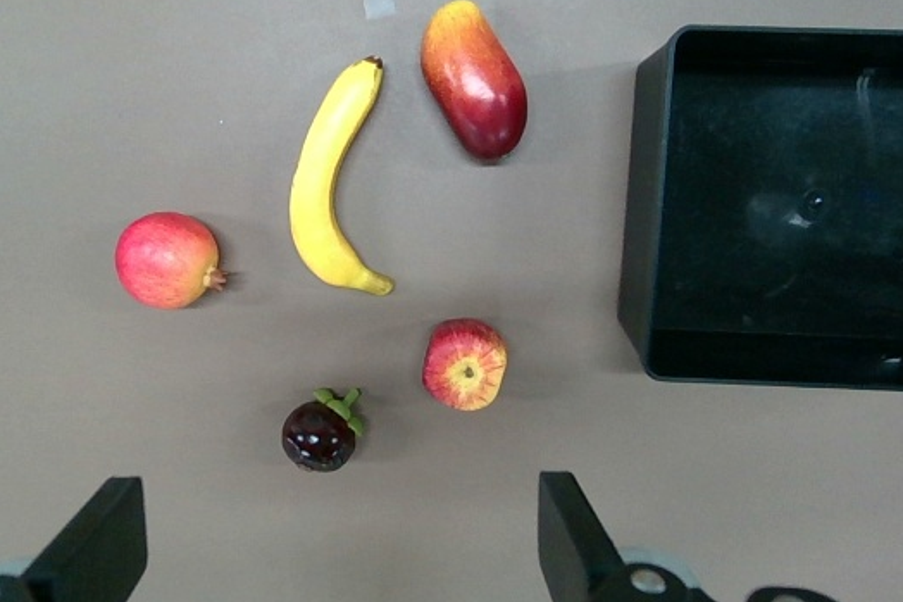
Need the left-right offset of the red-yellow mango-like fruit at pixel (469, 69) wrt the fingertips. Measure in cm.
Probably 6.9 centimetres right.
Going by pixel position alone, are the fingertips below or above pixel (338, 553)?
The fingertips appear above pixel (338, 553) in the frame.
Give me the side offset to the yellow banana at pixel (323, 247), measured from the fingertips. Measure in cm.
That's 4.2 centimetres left.
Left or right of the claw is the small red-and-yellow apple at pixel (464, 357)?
Right, no doubt.
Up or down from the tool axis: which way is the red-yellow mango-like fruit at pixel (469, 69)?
Go up.
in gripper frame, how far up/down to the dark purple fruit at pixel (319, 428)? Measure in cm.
The gripper's vertical error to the dark purple fruit at pixel (319, 428), expressed in its own frame, is 12.3 centimetres down.
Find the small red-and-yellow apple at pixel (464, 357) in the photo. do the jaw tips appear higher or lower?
In the photo, the jaw tips appear lower than the small red-and-yellow apple at pixel (464, 357).
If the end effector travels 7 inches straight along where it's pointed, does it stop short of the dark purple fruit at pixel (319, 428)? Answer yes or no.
yes
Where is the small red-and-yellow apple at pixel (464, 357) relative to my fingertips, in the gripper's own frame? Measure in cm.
The gripper should go 6.8 centimetres right, 5.9 centimetres down and 33.8 centimetres forward.
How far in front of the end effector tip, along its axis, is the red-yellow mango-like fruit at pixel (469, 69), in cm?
33.4 centimetres or so.
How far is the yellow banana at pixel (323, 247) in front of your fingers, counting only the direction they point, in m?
0.369 metres along the approach axis.
